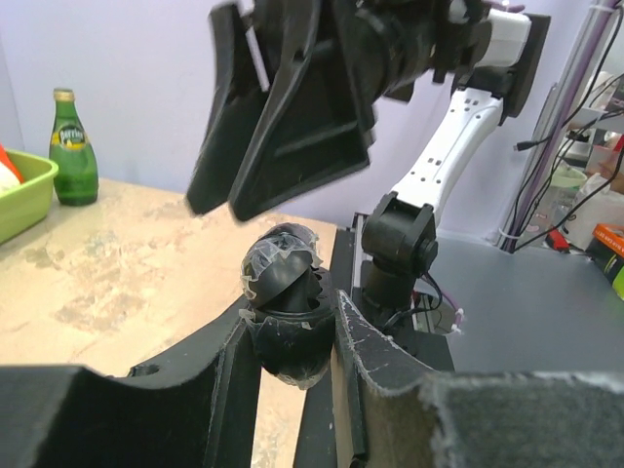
sensor-to-point at 313,222 distance (cm) = 74.5
which farther the point at 437,45 or the point at 235,49 = point at 437,45
the point at 246,300 camera depth (cm) = 12.5
the point at 494,192 z-depth (cm) = 72.4
camera depth of the point at 444,324 (cm) = 50.4
range to the point at 412,201 (cm) = 44.8
